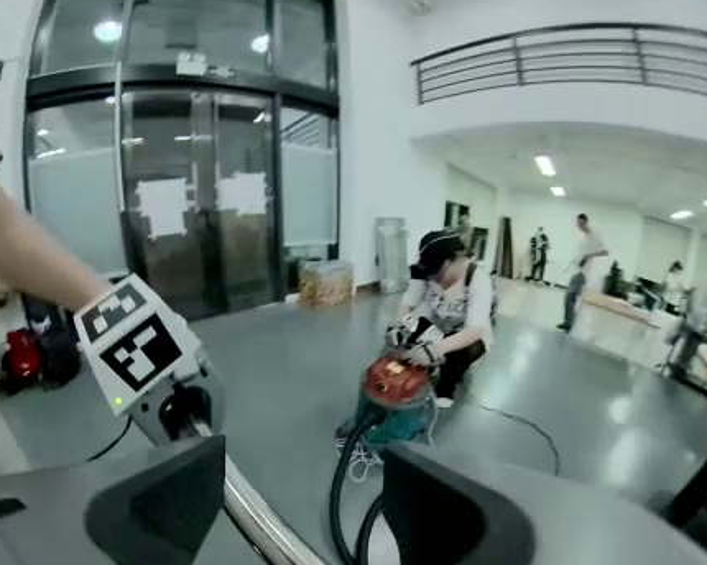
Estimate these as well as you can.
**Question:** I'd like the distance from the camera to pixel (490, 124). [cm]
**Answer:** About 291.4 centimetres.

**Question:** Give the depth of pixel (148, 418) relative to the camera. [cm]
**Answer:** That's 17.0 centimetres.

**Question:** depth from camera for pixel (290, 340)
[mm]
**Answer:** It's roughly 2145 millimetres from the lens.

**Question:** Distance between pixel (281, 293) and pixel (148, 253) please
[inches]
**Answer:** approx 65.4 inches

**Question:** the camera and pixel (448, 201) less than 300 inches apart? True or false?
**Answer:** true

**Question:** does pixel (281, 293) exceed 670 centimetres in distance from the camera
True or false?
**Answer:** false

